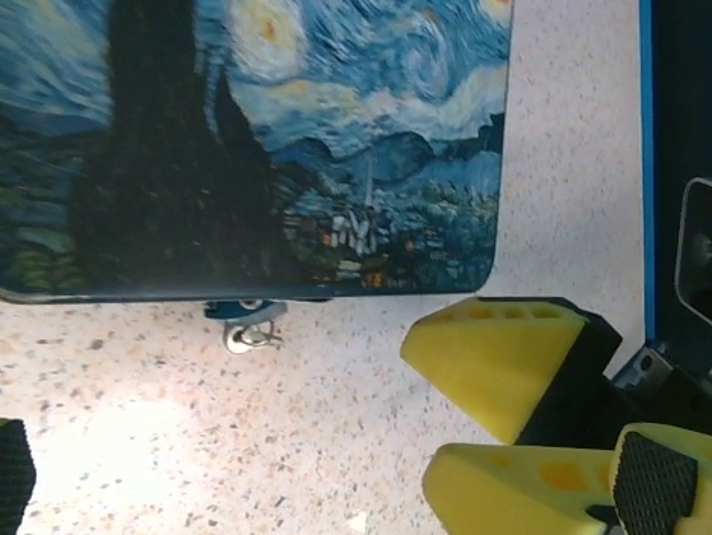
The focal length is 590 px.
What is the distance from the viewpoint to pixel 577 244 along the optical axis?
1.539 ft

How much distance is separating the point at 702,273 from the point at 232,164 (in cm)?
14.8

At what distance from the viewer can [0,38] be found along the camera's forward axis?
0.288 ft

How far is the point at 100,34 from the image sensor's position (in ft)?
0.328

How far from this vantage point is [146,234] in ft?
0.364

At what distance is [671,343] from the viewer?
66.4 centimetres

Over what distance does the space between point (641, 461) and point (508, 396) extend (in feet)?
0.451

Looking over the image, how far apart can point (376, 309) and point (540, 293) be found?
0.592 feet

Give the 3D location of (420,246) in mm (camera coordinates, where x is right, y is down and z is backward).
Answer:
(19, -7, -180)

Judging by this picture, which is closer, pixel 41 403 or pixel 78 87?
pixel 78 87

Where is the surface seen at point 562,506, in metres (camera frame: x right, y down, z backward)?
(0.043, 0.050, -0.130)

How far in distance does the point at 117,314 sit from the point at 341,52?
0.109 meters

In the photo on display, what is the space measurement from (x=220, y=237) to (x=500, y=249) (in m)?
0.278

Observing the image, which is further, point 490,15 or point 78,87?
point 490,15

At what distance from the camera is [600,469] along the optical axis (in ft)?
0.470

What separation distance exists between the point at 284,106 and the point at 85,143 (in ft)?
0.160

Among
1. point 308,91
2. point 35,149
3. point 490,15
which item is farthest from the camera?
point 490,15

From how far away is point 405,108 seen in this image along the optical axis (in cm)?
16.9

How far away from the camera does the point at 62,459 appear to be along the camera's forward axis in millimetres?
177

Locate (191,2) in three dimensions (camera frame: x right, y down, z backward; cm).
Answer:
(-3.3, -5.3, -11.3)

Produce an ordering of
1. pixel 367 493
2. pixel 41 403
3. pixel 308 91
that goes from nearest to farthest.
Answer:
pixel 308 91 → pixel 41 403 → pixel 367 493

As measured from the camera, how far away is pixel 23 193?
0.093 metres

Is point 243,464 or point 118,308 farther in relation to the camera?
point 243,464
